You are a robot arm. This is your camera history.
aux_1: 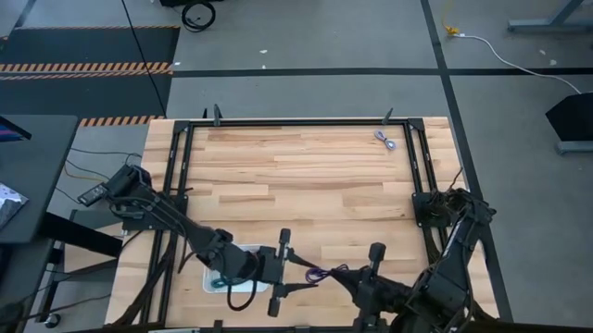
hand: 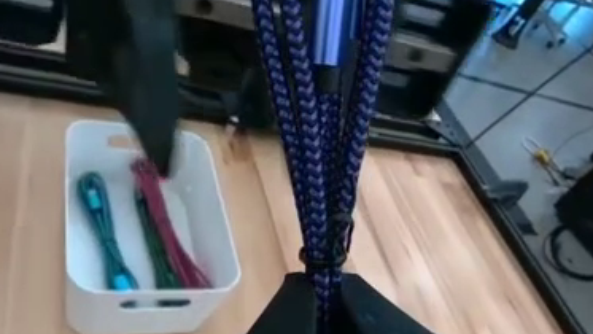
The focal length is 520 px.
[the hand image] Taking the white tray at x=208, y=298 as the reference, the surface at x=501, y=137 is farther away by 109.8 inches.
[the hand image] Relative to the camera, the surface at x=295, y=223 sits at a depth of 24.6 inches.
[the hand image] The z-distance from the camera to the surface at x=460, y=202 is 32.1 inches.
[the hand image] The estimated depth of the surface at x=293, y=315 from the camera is 3.2 inches.
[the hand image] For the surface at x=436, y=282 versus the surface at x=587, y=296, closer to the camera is the surface at x=436, y=282.
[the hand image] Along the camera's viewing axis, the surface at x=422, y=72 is 7.9 inches out.
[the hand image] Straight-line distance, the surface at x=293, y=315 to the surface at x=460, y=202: 30.7 inches.
